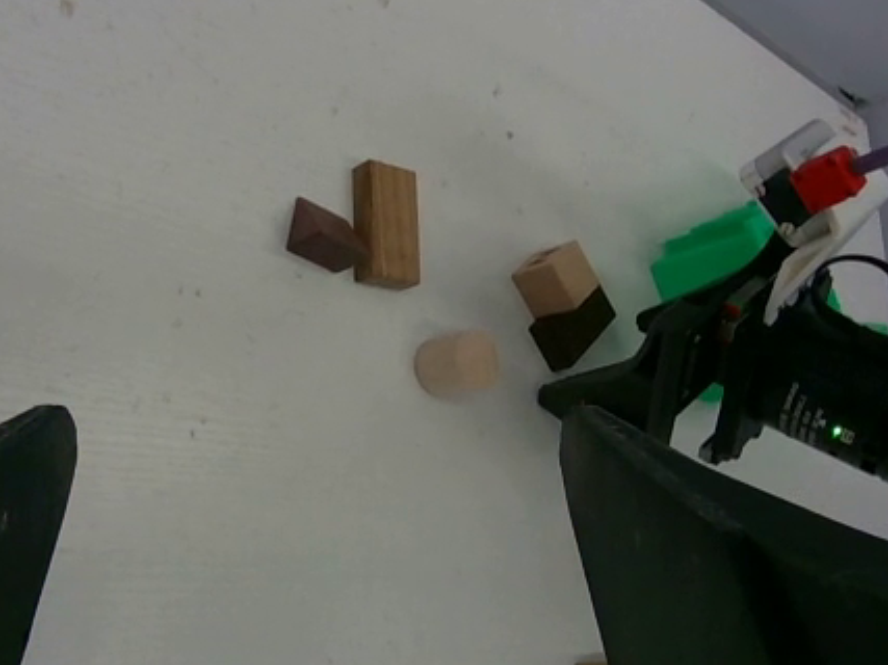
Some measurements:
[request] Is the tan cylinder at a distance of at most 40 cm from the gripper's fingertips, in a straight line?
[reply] yes
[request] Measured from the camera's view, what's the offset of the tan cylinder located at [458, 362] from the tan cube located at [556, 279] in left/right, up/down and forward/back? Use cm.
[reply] 6.0 cm left, 4.2 cm down and 5.5 cm back
